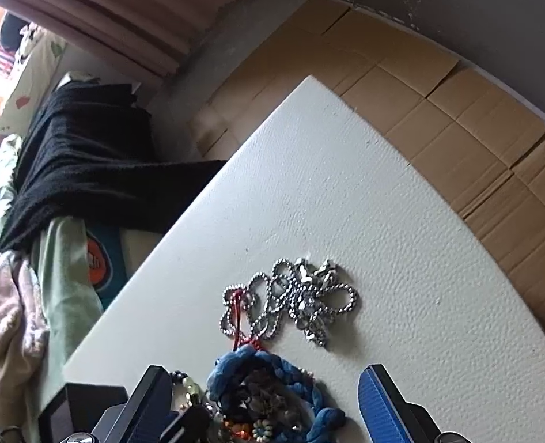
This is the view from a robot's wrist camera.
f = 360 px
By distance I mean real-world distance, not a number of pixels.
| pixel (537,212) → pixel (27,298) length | 87 cm |
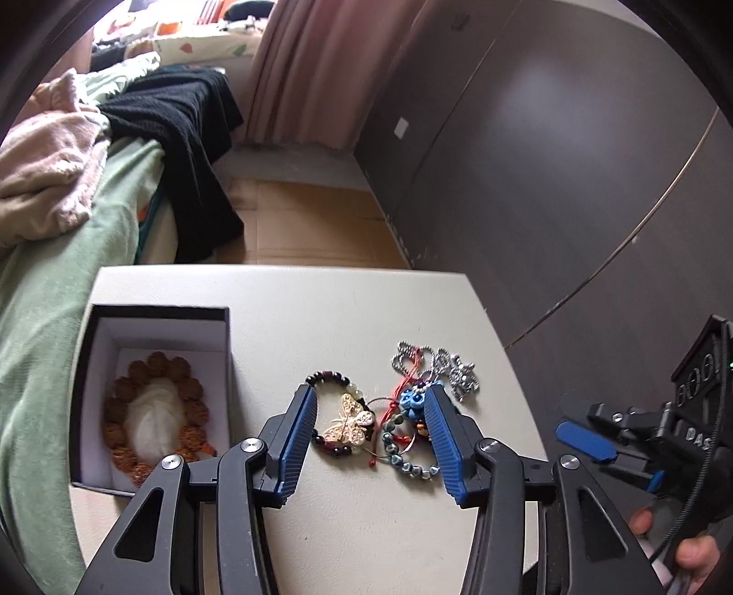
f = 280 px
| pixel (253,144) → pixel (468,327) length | 146 cm |
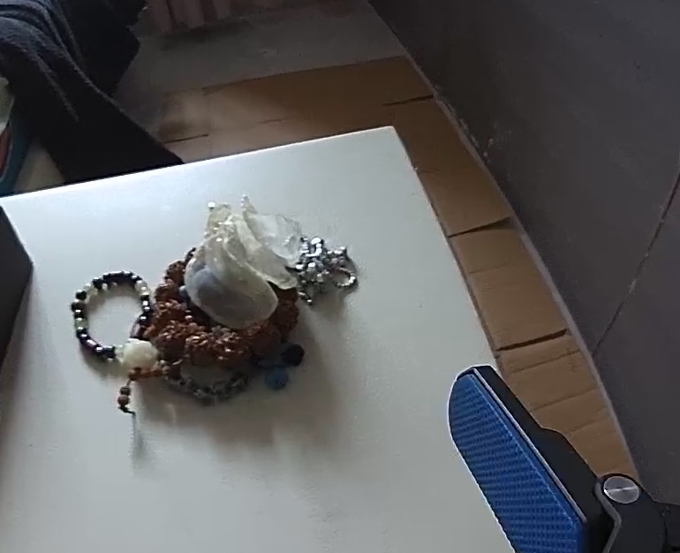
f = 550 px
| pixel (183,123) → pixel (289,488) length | 115 cm |
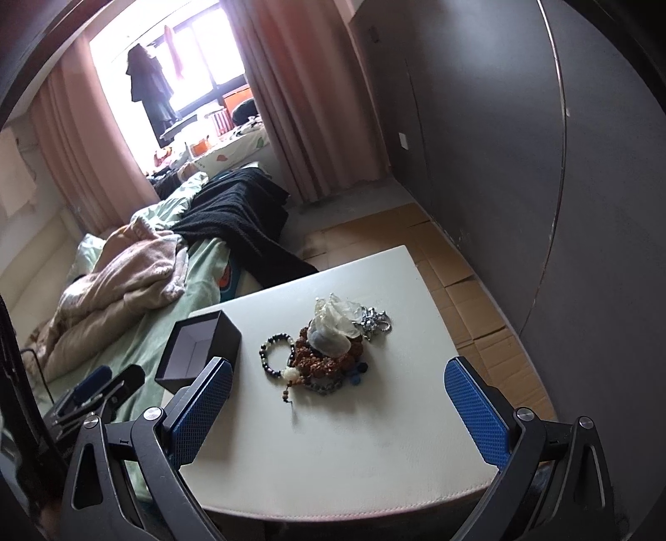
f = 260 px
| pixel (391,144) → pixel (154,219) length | 133 cm |
